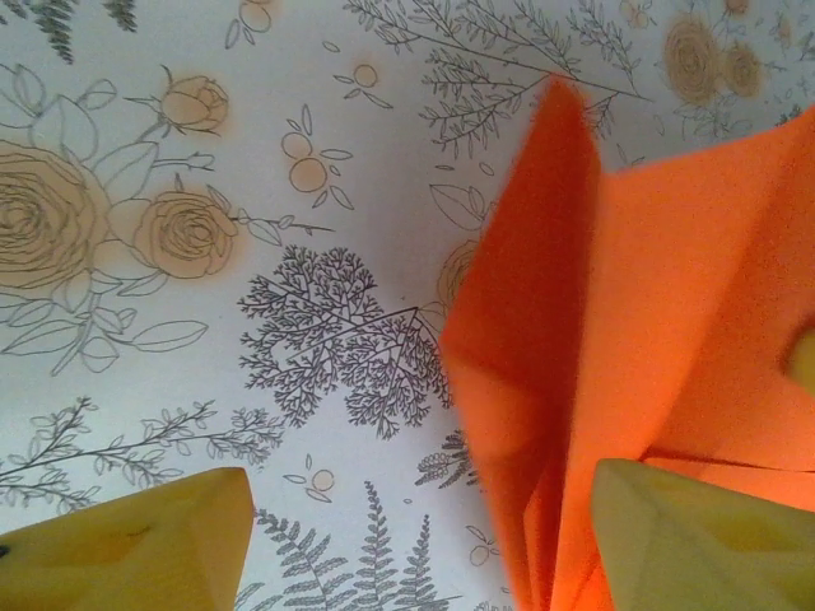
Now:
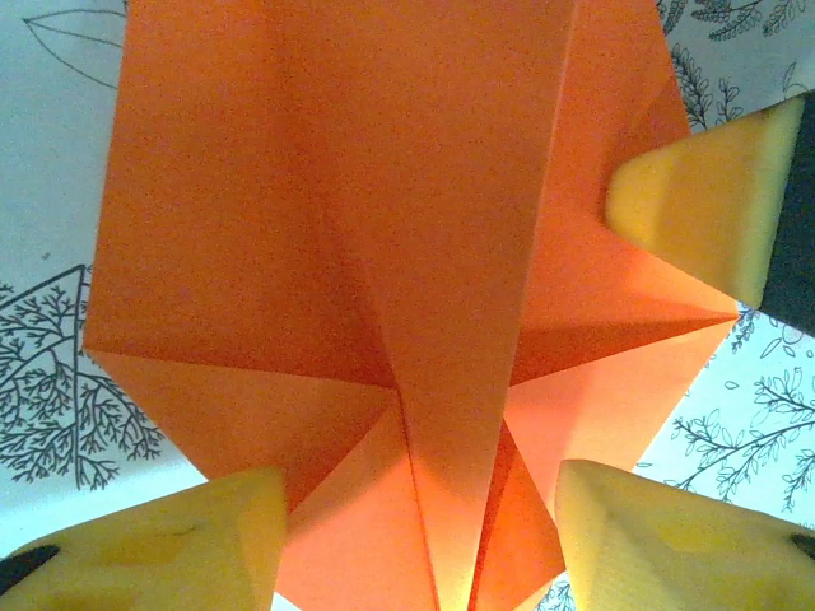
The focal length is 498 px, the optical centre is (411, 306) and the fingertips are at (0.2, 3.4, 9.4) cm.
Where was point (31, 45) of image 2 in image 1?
[429, 196]
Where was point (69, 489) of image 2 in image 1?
[372, 435]
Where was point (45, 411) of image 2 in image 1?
[376, 384]
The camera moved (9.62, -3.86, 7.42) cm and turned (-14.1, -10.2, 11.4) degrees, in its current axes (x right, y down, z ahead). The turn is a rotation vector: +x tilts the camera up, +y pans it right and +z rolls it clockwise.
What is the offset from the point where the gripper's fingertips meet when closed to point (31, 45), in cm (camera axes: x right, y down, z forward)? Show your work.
Match in image 1: (429, 196)
Lens distortion: small
With the camera's turn undone = (429, 196) rotated by (14.1, 10.2, -11.4) degrees = (487, 43)
Shift in x = 487 - 31 = 456 px
Pixels from centre = 487 - 411 = 76 px
Depth = (focal length * move right - pixels from centre * move ahead) / shift = (498 * 9.62 - 76 * 7.42) / 456 = (4790.76 - 563.92) / 456 = 4226.84 / 456 = 9.3 cm
Right of the camera = (x - centre x) * depth / focal length = (31 - 411) * 9.3 / 498 = -7.1 cm
Down from the camera = (y - centre y) * depth / focal length = (45 - 306) * 9.3 / 498 = -4.9 cm
Offset = (right, down, depth) - fingertips = (-7.1, -4.9, 9.3) - (0.2, 3.4, 9.4) = (-7.3, -8.3, -0.1) cm
Between the fingers? no
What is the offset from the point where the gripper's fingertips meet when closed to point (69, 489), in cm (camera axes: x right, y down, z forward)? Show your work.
Match in image 1: (372, 435)
Lens distortion: small
With the camera's turn undone = (372, 435) rotated by (14.1, 10.2, -11.4) degrees = (474, 307)
Shift in x = 474 - 69 = 405 px
Pixels from centre = 474 - 411 = 63 px
Depth = (focal length * move right - pixels from centre * move ahead) / shift = (498 * 9.62 - 63 * 7.42) / 405 = (4790.76 - 467.46) / 405 = 4323.3 / 405 = 10.7 cm
Right of the camera ≈ -7.5 cm
Down from the camera ≈ 4.0 cm
Offset = (right, down, depth) - fingertips = (-7.5, 4.0, 10.7) - (0.2, 3.4, 9.4) = (-7.7, 0.6, 1.3) cm
Between the fingers? no
